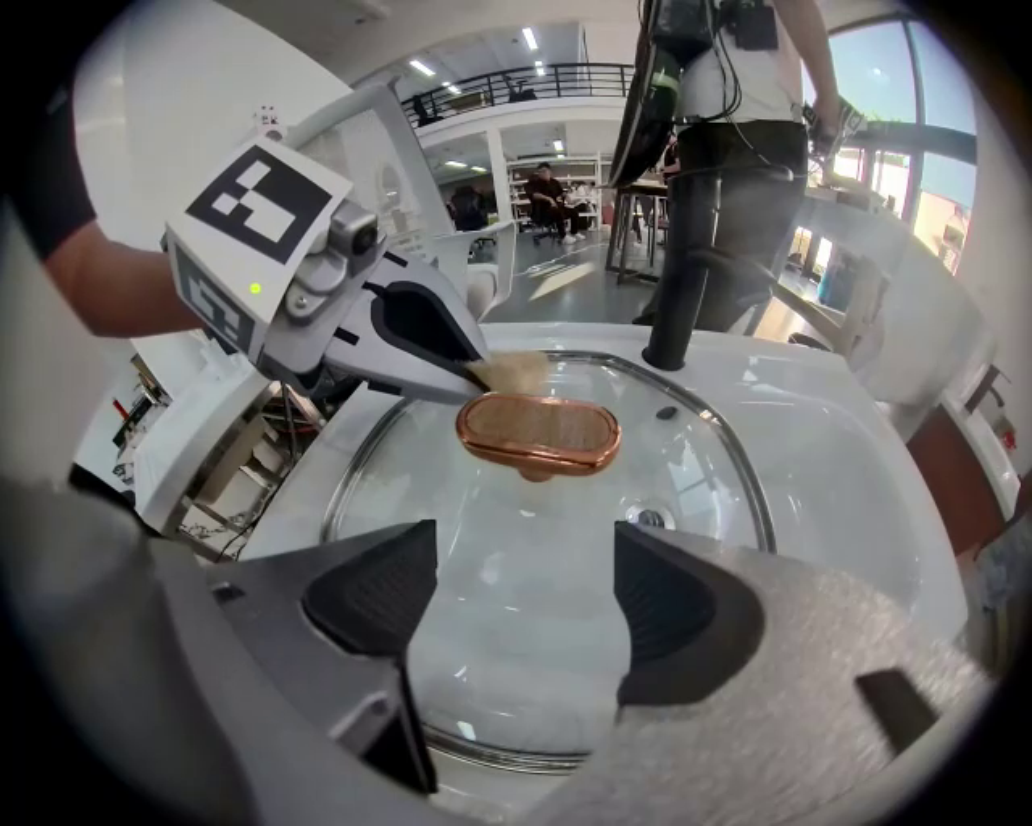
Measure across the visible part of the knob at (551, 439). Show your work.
Physical span ≈ 7.4 cm
Edge pixels: (456, 427), (620, 448)
Apparent span = √((620 - 456)² + (448 - 427)²) = 165 px
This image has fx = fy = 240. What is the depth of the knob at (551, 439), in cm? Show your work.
Distance from the camera = focal length × physical span / apparent span = 240 × 7.4 / 165 = 10.8 cm
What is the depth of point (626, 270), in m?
1.955
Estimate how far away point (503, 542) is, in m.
0.144
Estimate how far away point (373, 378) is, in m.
0.119
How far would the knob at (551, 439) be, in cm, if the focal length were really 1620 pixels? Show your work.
Distance from the camera = focal length × physical span / apparent span = 1620 × 7.4 / 165 = 72.7 cm
